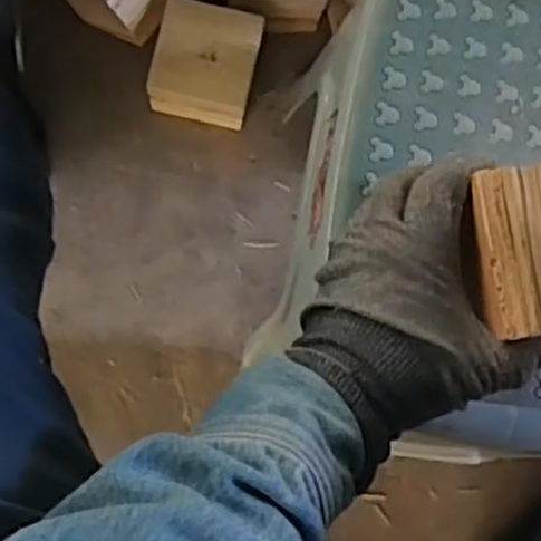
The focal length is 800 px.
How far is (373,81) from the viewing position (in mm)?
519

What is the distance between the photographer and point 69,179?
31.79 inches

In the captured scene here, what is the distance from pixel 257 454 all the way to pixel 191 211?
504mm

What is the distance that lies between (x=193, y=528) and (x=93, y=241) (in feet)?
1.758

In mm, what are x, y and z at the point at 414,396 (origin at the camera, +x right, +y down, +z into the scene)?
(71, 62, 396)

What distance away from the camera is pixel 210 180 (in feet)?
2.700

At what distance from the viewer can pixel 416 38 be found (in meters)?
0.523

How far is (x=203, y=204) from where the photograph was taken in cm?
82.1

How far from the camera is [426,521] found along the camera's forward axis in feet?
2.561

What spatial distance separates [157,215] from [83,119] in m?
0.125

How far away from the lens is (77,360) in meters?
0.786

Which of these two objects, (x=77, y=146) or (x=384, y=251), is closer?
(x=384, y=251)

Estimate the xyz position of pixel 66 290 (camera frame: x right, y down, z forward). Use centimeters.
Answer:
(-20.6, 2.0, 79.5)

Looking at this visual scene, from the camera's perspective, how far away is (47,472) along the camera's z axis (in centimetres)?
35.0

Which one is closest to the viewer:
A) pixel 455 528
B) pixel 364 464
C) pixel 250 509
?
pixel 250 509

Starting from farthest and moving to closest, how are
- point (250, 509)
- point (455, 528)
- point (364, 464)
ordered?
point (455, 528) → point (364, 464) → point (250, 509)

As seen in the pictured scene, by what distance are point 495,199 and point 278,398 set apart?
0.507 feet

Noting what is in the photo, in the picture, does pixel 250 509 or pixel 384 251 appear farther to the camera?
pixel 384 251

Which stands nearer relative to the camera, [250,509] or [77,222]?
[250,509]

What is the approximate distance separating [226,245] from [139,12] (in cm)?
24.3

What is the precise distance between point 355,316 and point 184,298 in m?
0.411

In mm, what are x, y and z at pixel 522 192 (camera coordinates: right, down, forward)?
(131, -41, 419)

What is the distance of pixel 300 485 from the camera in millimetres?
338
